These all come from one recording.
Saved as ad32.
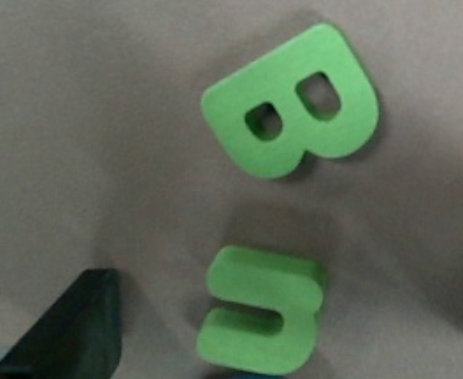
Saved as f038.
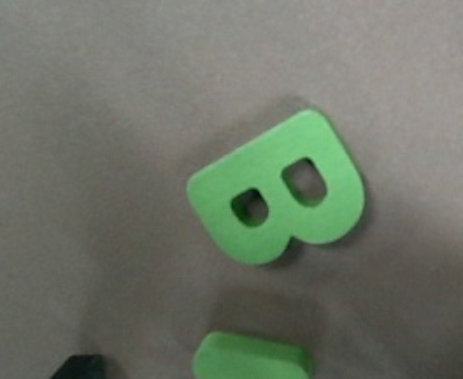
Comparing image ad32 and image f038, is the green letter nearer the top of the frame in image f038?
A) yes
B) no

B

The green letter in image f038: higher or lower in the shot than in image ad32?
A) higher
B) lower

B

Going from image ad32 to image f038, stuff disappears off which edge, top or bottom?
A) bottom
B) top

A

